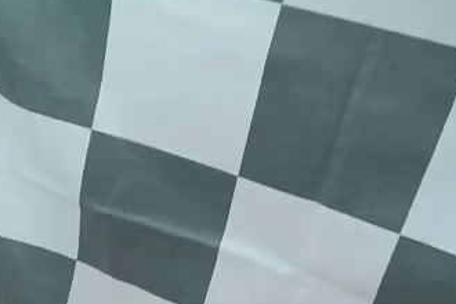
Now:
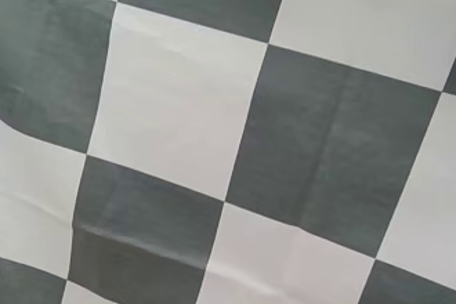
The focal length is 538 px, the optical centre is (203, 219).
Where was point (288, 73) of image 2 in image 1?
[303, 37]
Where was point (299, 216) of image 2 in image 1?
[317, 190]
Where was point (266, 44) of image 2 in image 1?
[279, 5]
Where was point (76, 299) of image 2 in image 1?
[87, 280]
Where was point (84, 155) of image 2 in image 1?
[90, 130]
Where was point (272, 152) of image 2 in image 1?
[288, 123]
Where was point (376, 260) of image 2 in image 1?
[401, 236]
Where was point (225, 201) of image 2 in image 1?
[239, 175]
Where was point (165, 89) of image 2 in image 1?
[172, 57]
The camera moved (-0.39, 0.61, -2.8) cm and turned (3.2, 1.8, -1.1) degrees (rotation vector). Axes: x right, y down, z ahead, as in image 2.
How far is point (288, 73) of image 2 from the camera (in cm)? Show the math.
In image 1: (303, 37)
Lens distortion: small
Corrected for the turn = (303, 37) rotated by (-3.2, -1.8, 1.1) degrees = (287, 73)
Shift in x = 287 − 288 = -1 px, too small to triangulate
Estimated depth ≈ 46.5 cm
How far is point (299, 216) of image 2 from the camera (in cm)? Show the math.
In image 1: (317, 190)
Lens distortion: small
Corrected for the turn = (317, 190) rotated by (-3.2, -1.8, 1.1) degrees = (300, 222)
Shift in y = 222 − 216 = 6 px, too small to triangulate
Estimated depth ≈ 49.9 cm
